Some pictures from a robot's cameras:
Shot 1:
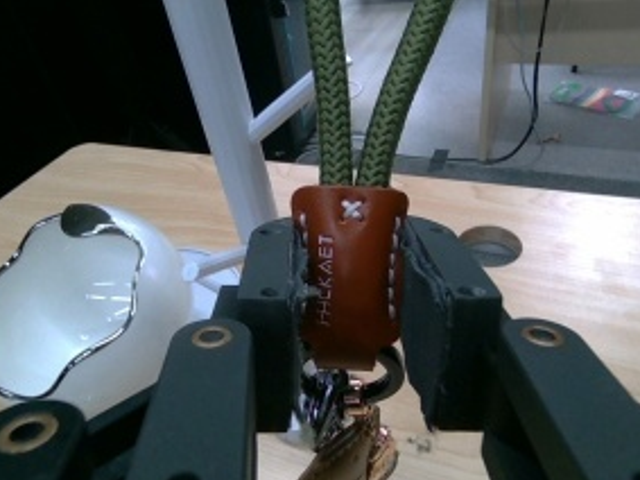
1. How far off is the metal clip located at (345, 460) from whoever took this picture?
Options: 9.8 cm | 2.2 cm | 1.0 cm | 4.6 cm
9.8 cm
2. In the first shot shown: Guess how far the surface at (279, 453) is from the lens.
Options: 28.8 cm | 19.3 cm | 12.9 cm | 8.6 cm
28.8 cm
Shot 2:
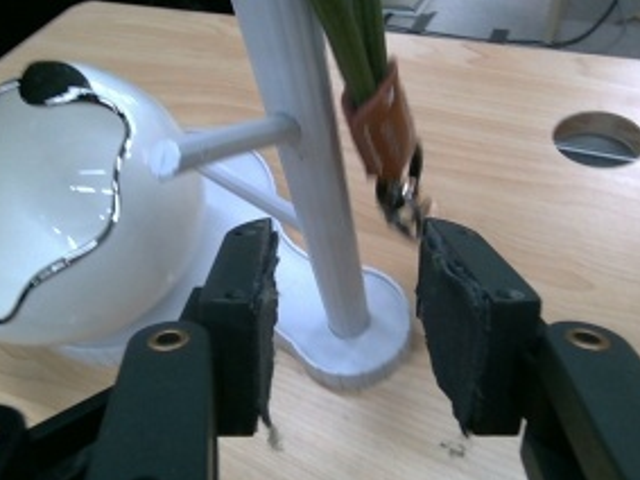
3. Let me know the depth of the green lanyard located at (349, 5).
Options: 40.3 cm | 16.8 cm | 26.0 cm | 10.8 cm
10.8 cm
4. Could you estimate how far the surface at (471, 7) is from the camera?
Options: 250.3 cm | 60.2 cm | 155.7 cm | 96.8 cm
155.7 cm
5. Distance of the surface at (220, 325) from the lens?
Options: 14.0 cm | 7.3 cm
7.3 cm
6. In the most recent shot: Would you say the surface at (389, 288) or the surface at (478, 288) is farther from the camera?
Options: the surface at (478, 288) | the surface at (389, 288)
the surface at (389, 288)
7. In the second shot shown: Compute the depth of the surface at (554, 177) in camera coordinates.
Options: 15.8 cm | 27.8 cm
27.8 cm
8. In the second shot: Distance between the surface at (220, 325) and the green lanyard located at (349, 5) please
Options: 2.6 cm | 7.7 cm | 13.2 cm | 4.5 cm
7.7 cm
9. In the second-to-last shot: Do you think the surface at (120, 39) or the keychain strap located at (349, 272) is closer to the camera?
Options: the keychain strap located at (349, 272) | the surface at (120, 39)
the keychain strap located at (349, 272)
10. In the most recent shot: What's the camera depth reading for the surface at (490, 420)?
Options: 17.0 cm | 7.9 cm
7.9 cm
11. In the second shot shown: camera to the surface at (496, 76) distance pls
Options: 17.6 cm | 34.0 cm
34.0 cm
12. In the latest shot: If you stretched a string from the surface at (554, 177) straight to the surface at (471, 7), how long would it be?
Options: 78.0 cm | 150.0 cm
150.0 cm
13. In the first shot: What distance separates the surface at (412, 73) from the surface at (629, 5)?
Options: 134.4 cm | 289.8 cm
134.4 cm
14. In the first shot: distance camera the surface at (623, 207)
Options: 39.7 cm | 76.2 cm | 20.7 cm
39.7 cm
